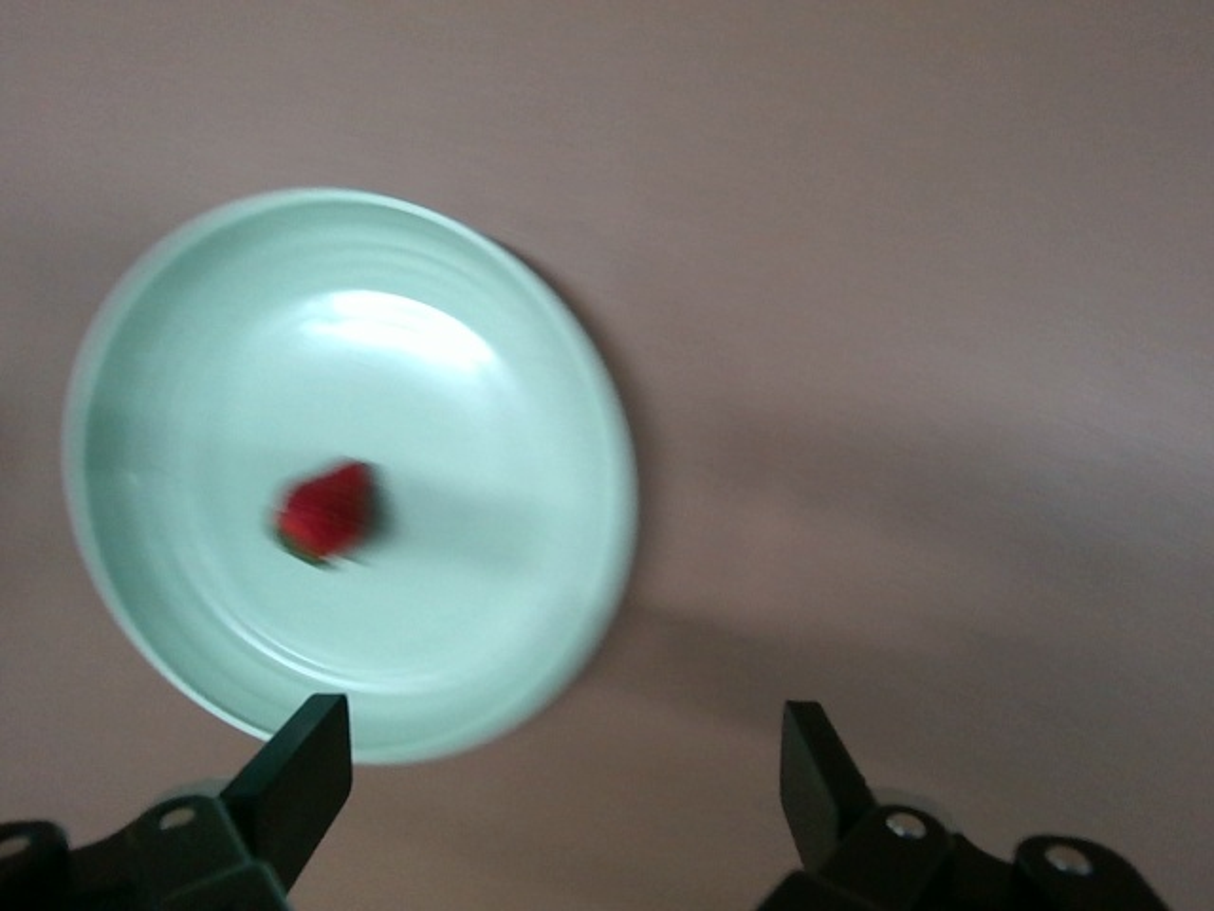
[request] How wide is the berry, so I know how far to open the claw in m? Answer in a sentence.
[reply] A gripper closing on the berry needs an opening of about 0.038m.
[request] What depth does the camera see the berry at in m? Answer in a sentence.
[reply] In camera coordinates, the berry has a depth of 0.248m.
